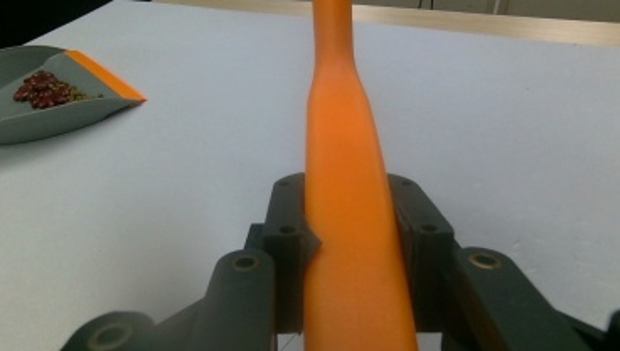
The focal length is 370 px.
how far between the surface at (317, 350) and the surface at (363, 157)
Answer:
Roughly 5.4 cm in a straight line.
Assess if the surface at (317, 350) is at a larger distance from the camera than the surface at (363, 157). (yes/no)
Answer:
no
Compare the depth of the surface at (560, 112) and the surface at (575, 9); which is closer to the camera?
Answer:
Should be the surface at (560, 112).
